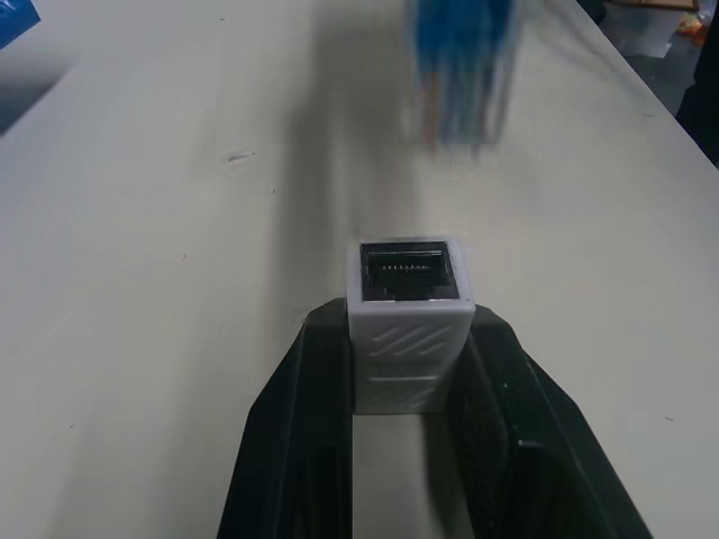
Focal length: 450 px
What is the depth value of the point at (460, 377), in mm? Reply in plain English.
79 mm or so.
What is the depth value of the small white boxy plastic coupler at (409, 307), in mm? Reply in plain English.
72 mm or so.
What is the depth value of the point at (539, 153), in mm? Reply in plain English.
155 mm or so.
What is the depth value of the point at (555, 195), in mm? Reply in plain English.
141 mm or so.
What is the depth value of the point at (298, 411), in mm? Reply in plain English.
64 mm or so.
What is the depth value of the point at (181, 215), in mm? Reply in plain English.
132 mm or so.
I want to know how far the point at (180, 176) is from the camera. Give it in mm. Reply in plain English.
144 mm from the camera.
Estimate depth: the point at (407, 219). Give it in mm. Reply in plain English.
Close to 133 mm.
